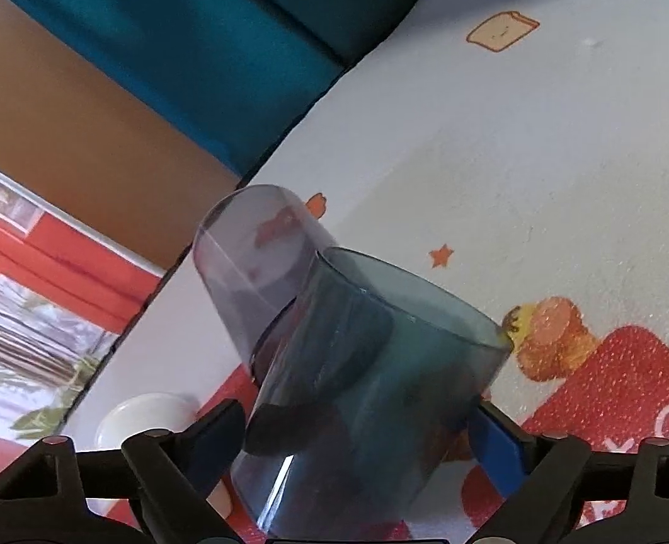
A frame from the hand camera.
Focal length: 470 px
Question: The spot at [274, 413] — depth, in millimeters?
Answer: Approximately 120 millimeters.

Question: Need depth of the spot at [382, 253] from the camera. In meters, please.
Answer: Roughly 0.229 meters from the viewpoint.

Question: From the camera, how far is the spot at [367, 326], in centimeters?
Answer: 10.7 centimeters or so.

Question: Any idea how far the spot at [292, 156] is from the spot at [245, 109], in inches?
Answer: The distance is about 2.4 inches.

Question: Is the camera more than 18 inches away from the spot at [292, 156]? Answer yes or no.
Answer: No

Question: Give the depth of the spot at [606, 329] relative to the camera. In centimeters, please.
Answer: 14.1 centimeters or so.

